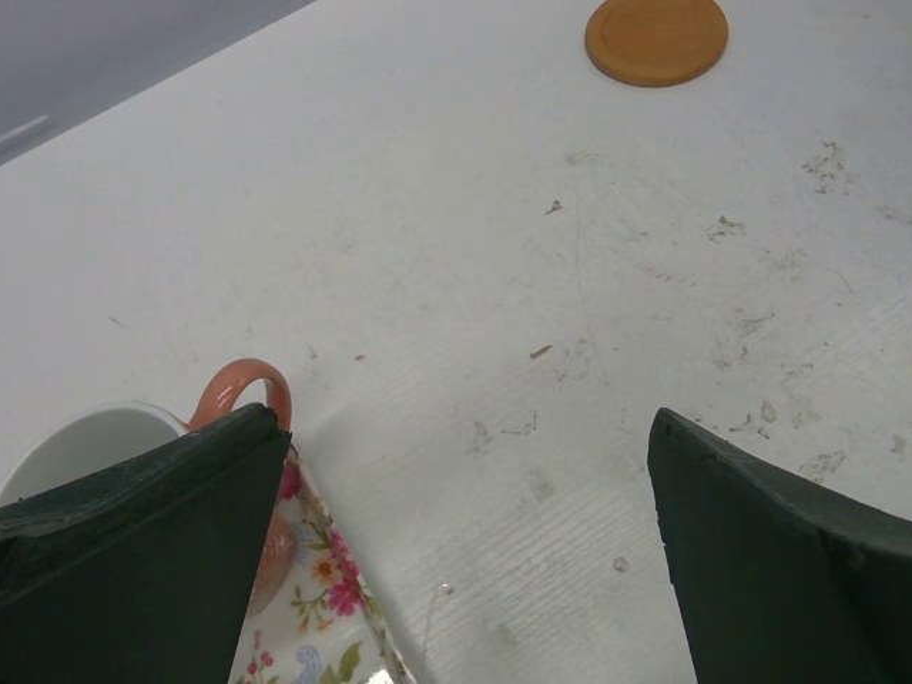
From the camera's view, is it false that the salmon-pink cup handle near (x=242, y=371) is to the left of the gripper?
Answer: No
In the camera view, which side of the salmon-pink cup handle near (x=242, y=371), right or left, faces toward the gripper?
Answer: Right
